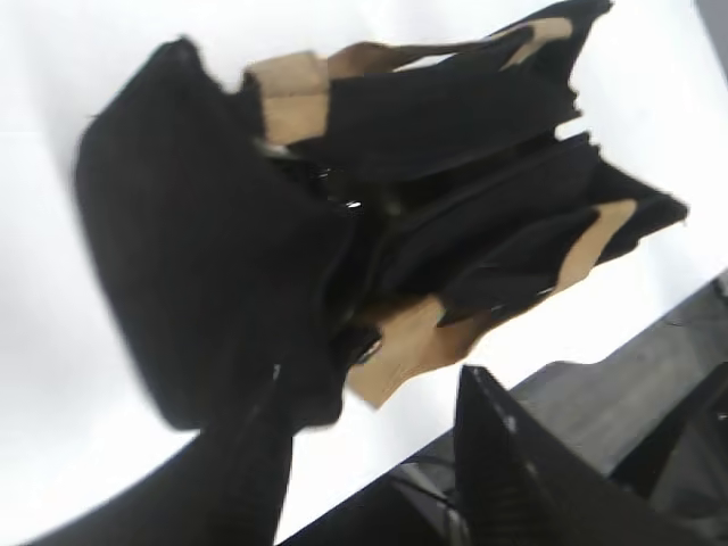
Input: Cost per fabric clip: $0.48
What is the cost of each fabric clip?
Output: $0.48
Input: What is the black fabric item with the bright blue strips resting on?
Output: Its strips are tan rather than bright blue, and it is resting on a white surface.
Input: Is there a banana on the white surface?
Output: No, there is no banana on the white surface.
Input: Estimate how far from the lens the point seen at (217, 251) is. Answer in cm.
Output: approx. 21.9cm
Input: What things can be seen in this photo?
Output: A black fabric item with tan strips lies on a white surface, with dark gripper fingers at the bottom edge.
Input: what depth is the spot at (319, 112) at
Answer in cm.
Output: approx. 21.7cm
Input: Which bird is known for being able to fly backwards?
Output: The hummingbird
